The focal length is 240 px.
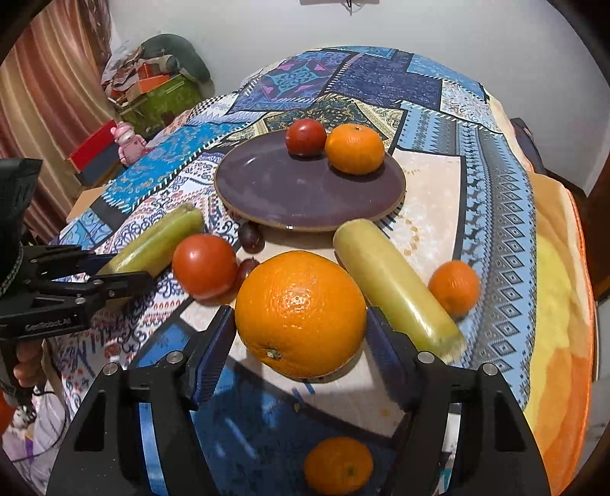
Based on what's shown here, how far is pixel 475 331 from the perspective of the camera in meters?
0.122

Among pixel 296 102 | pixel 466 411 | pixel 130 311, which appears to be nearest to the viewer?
pixel 466 411

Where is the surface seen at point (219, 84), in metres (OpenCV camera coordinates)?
(-0.533, -1.153, 1.245)

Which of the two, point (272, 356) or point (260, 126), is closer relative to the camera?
point (272, 356)

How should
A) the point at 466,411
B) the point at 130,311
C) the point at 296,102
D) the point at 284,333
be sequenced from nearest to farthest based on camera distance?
the point at 466,411
the point at 284,333
the point at 130,311
the point at 296,102

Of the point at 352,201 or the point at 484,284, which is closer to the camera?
the point at 484,284

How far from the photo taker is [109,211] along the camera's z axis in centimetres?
26.1

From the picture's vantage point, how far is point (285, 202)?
0.694 ft

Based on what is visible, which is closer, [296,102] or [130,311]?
[130,311]

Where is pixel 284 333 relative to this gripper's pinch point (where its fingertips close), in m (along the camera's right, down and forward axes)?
(-0.006, -0.004, -0.036)

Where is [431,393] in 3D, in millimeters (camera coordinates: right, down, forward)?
(40, 42, 53)

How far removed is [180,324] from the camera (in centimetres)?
14.6

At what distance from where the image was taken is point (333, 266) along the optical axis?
10.8 centimetres

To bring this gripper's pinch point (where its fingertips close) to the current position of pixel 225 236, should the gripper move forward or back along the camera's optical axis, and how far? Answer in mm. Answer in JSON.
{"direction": "forward", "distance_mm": 67}

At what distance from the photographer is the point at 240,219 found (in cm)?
20.6

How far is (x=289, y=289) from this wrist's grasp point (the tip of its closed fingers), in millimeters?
39

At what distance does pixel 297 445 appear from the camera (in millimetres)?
99

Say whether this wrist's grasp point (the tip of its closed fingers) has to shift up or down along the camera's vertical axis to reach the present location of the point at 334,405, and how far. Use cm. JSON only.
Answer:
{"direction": "down", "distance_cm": 5.0}

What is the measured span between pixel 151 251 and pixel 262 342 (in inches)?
4.91

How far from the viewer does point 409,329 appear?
0.380ft

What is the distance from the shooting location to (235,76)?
1.186m

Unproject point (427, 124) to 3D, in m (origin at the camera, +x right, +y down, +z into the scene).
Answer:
(0.198, -0.195, 0.281)

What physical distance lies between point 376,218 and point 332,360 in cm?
11.7

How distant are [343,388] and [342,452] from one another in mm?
42

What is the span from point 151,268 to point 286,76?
1.631 ft

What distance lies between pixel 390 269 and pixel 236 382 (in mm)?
116

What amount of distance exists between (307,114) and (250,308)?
1.138 ft
